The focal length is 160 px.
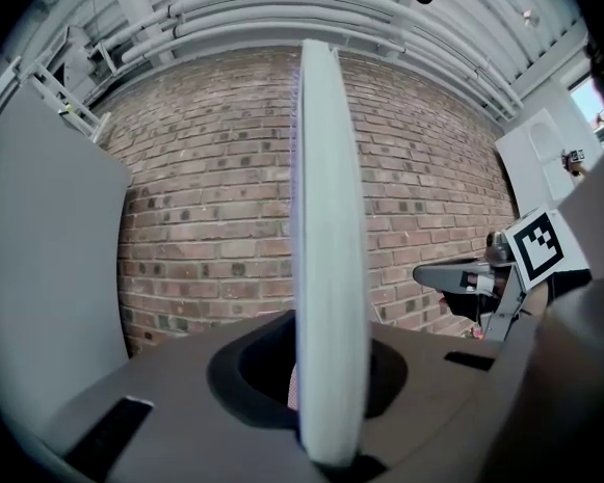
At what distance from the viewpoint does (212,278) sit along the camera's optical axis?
0.425 meters

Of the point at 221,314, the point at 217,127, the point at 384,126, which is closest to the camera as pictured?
the point at 221,314

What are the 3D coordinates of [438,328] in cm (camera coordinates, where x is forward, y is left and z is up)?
(45.5, -52.9, -35.2)

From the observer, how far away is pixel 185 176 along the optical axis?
45.3 cm

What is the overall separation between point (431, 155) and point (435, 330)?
771mm

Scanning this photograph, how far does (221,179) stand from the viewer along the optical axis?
46.1cm

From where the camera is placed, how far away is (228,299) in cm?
42.2

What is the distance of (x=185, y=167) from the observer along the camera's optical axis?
457 millimetres

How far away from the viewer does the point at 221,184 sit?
46.0 centimetres

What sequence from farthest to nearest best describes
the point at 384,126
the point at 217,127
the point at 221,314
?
1. the point at 384,126
2. the point at 217,127
3. the point at 221,314

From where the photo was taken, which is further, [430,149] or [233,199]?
[430,149]

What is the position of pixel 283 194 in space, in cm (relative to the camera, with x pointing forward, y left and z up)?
(46.9, 5.8, 14.4)

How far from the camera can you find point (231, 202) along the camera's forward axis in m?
0.455

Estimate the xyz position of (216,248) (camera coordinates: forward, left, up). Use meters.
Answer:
(0.436, 0.252, -0.023)

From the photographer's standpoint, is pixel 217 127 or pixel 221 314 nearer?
pixel 221 314

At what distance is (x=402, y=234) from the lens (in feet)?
1.588

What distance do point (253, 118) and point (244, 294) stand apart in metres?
0.629

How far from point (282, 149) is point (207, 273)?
1.539ft

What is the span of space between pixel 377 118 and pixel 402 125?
0.141m

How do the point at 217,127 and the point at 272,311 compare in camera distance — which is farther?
the point at 217,127

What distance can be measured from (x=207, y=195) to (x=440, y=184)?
3.034 ft

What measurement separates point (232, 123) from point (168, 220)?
0.430m

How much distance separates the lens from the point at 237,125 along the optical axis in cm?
48.9
